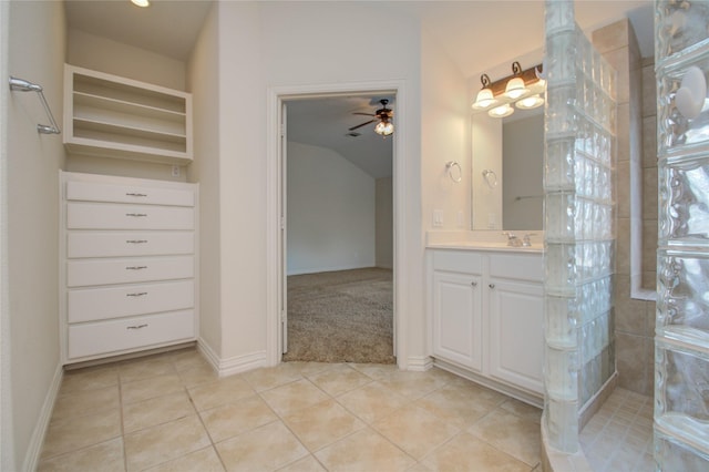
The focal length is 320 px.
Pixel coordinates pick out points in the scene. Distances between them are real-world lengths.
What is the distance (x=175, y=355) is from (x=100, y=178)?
1.40 meters

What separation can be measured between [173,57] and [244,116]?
1.40 m

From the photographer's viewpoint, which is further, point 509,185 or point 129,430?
point 509,185

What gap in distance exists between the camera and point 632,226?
1818 mm

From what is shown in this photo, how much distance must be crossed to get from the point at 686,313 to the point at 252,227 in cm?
208

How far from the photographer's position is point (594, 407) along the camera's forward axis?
155 cm

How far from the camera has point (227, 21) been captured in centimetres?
210

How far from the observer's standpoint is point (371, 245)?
25.5 feet

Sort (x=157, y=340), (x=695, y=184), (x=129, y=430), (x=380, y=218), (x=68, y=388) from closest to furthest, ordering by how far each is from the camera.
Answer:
(x=695, y=184), (x=129, y=430), (x=68, y=388), (x=157, y=340), (x=380, y=218)

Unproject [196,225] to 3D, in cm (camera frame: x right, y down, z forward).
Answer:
(-125, -8, 254)

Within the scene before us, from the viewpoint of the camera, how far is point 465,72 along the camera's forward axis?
2527 mm

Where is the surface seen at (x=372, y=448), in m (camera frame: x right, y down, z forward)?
(0.08, 0.92, 1.38)

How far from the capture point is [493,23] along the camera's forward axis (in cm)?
207

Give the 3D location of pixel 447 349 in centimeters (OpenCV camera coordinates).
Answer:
(60, 74, 208)

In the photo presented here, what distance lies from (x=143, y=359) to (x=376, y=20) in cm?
295

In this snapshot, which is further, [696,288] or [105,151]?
[105,151]

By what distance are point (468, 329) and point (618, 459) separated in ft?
2.79

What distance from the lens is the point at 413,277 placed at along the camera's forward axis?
218 cm

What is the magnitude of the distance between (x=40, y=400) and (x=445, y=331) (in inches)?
83.8

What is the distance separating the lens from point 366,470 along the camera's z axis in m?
1.25

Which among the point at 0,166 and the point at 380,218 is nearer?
the point at 0,166

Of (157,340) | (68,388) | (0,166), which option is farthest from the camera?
(157,340)

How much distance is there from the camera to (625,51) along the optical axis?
182cm
